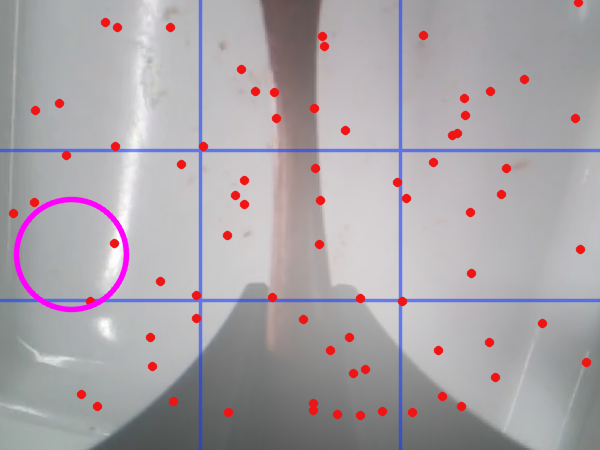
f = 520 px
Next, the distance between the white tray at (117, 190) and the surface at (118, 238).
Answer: 1.5 centimeters.
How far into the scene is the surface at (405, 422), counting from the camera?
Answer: 7.1 centimeters.
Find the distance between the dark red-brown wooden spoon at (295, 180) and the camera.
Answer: 9.8 centimeters.
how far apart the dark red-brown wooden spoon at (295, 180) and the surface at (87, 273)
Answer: 10.5 centimeters.
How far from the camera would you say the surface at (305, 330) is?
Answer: 9.7 centimeters.
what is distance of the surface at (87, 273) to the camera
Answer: 17.2 centimeters.
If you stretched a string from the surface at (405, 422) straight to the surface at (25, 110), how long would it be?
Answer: 15.1 centimeters.
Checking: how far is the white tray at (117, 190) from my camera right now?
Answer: 16.5 centimeters.
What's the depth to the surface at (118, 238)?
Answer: 16.8 centimeters.
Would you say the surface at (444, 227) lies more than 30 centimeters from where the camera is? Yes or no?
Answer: No.
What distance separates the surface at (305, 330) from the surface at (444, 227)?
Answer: 6.9 centimeters.
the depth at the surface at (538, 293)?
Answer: 14.9 centimeters.
